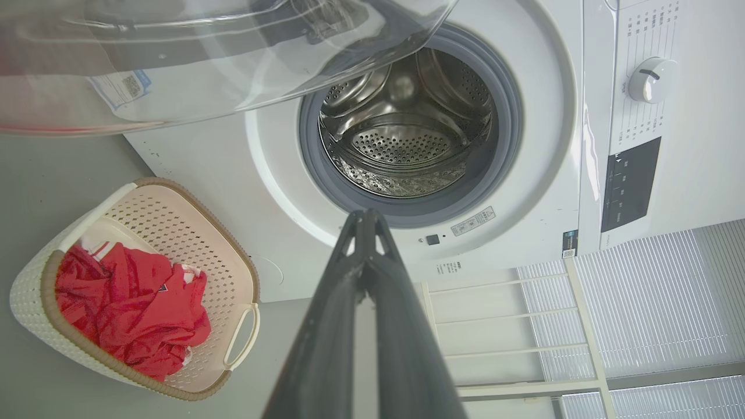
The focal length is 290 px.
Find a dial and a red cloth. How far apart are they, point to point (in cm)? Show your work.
Dial: at (655, 74), depth ≈ 34.6 cm
Red cloth: at (141, 322), depth ≈ 39.5 cm
Difference in the image plane ≈ 76.8 cm
Depth difference = 39.5 − 34.6 = 4.9 cm
Straight-line distance = √(difference in the image plane² + depth difference²) = √(76.8² + 4.9²) = 77.0 cm
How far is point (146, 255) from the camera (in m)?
0.476
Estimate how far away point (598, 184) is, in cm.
44.9
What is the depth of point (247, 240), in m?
0.609
